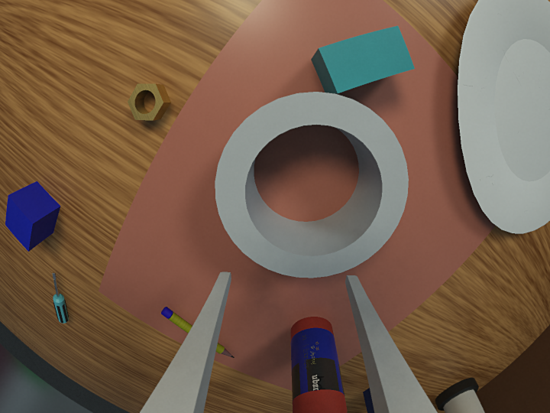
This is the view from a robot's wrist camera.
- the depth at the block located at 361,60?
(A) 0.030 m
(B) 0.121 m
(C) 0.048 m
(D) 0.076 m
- (B) 0.121 m
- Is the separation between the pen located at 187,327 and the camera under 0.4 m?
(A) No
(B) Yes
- (B) Yes
